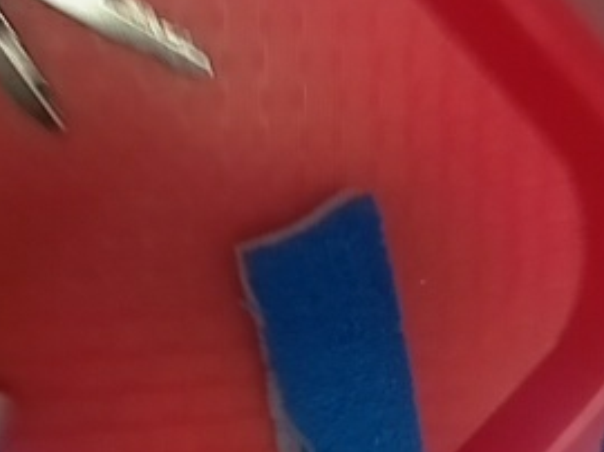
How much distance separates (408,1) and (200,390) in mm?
102

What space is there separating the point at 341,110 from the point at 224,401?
7.2 cm

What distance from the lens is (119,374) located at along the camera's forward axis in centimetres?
16.3

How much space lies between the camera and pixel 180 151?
16.0 centimetres

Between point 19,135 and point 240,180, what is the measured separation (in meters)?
0.05

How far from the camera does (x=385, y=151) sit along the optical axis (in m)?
0.17

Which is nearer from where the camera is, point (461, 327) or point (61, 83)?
point (61, 83)

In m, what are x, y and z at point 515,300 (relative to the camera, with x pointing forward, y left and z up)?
(0.189, -0.054, -0.019)

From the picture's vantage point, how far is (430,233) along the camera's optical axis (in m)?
0.18

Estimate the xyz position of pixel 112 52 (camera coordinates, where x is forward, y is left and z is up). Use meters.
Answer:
(0.153, 0.040, 0.036)

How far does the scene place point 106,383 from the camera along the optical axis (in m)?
0.16

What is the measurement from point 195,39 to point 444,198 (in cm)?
7.0

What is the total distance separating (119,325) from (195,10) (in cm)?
7.1

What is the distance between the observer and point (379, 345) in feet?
0.50

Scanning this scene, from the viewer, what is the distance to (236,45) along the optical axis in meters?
0.16

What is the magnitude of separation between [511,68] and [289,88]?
54 millimetres

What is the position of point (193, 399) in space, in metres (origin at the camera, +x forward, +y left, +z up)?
(0.169, 0.025, -0.040)

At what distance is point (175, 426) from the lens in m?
0.17

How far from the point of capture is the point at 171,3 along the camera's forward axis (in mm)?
155
